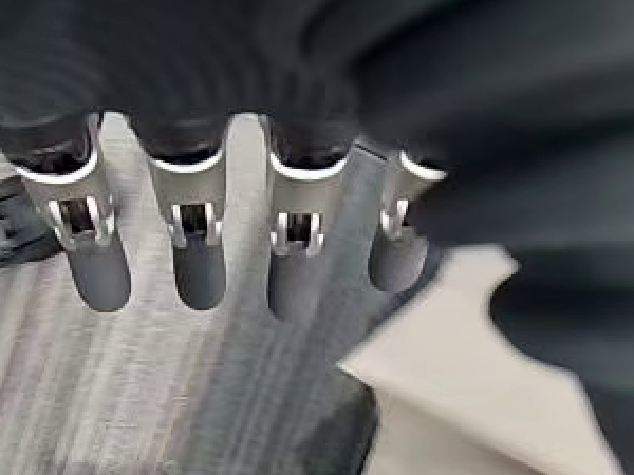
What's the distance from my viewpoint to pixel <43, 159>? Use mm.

Somewhere near 115 mm.

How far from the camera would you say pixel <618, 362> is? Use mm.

Maybe 66 mm.

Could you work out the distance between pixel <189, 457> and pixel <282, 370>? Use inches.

~6.0 in

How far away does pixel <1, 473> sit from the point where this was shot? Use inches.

Depth: 24.2 in.

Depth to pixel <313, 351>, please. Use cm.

I'd say 77.1 cm.

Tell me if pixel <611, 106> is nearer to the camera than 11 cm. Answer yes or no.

yes

